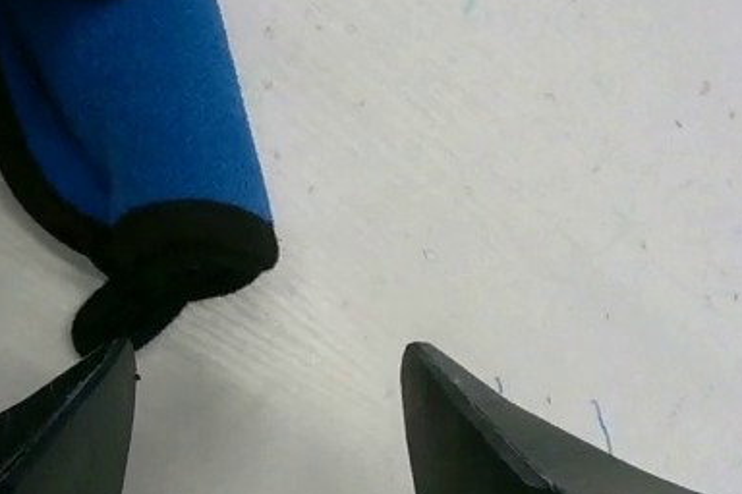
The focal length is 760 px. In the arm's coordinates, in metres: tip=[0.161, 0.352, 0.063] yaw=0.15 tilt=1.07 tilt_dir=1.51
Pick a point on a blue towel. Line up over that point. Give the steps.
Blue towel: pixel (107, 99)
Where the gripper would land: (194, 368)
Gap right in the image ≈ -0.030 m
Gap up in the image ≈ 0.056 m
Image right, in the arm's axes = (cos(yaw), sin(yaw)) = (cos(0.15), sin(0.15)) = (0.989, 0.149)
Image up, in the arm's axes = (-sin(yaw), cos(yaw)) = (-0.149, 0.989)
Move = gap right × image right + gap up × image up = -0.030 × (0.989, 0.149) + 0.056 × (-0.149, 0.989) = (-0.038, 0.051) m
Target = tip + move = (0.161, 0.352) + (-0.038, 0.051) = (0.123, 0.403) m
Length of the move = √((-0.038)² + 0.051²) = 0.064 m
Lined up before moving (within 0.02 m)? 0.064 ≥ 0.02, so no
